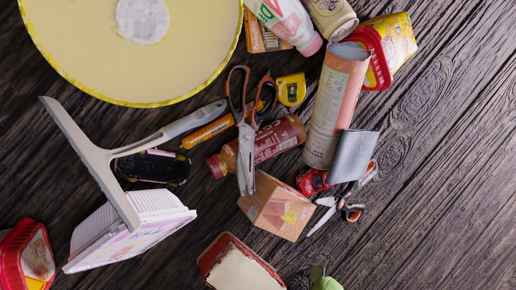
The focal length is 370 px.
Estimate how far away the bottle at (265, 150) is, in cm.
63.5
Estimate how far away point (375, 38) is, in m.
0.587
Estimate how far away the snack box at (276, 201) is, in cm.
66.1
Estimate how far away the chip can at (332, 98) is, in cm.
62.0
